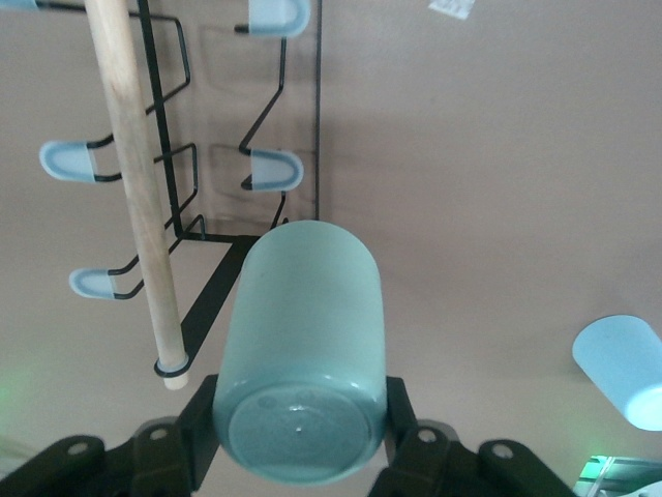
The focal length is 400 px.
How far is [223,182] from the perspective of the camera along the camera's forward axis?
1.160 ft

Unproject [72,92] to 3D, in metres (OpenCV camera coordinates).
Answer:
(-0.213, -0.129, 0.324)

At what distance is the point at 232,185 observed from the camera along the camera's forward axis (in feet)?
1.163

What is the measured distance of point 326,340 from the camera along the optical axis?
0.424 ft

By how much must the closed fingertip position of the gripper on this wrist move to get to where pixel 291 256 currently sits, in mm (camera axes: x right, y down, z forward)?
(-7, -57, 3)

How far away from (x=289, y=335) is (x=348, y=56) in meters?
0.245

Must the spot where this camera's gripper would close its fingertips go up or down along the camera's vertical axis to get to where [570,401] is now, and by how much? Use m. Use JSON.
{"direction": "down", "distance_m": 0.111}

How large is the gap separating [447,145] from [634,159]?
5.99 inches

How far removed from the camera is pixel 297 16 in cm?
16.1

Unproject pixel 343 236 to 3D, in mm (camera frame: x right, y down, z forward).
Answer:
(5, -6, 183)

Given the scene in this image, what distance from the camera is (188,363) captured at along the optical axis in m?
0.236

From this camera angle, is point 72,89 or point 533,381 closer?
point 72,89

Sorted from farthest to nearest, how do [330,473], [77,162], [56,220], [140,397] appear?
[140,397] → [56,220] → [77,162] → [330,473]

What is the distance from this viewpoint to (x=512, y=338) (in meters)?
0.412

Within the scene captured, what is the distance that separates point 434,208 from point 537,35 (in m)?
0.147

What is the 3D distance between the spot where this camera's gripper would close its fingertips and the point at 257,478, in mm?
477

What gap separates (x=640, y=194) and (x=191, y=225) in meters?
0.393

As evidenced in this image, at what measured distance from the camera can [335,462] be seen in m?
0.132

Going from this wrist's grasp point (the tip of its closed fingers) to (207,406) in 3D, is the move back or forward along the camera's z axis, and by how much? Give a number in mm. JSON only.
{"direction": "back", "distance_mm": 32}

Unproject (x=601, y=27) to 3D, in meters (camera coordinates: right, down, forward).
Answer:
(0.190, -0.158, 0.282)

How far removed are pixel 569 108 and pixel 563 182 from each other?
0.061 meters

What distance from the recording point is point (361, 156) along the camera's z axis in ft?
1.100

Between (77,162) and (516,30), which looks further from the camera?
(516,30)

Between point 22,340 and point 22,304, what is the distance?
0.176ft

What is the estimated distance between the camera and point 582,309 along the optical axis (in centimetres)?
39.0

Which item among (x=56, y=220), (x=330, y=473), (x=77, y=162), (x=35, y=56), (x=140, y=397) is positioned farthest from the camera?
(x=140, y=397)

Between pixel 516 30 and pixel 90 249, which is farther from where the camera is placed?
pixel 90 249
